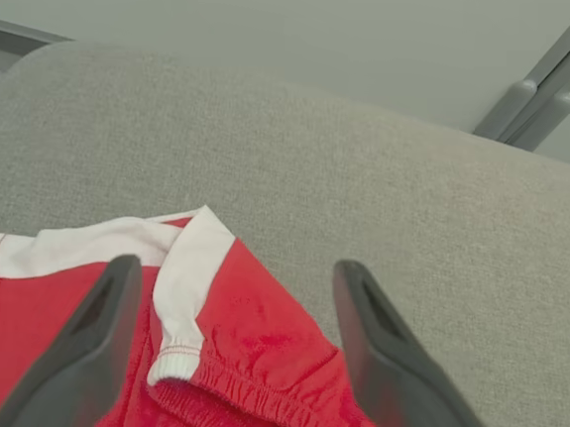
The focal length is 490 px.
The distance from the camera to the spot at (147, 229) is 28.8 centimeters.
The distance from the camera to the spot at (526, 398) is 31.8 centimeters.
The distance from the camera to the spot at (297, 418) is 22.4 centimeters.
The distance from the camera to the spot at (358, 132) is 43.5 centimeters.
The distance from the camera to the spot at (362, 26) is 76.7 centimeters.
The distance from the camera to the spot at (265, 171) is 36.6 centimeters.
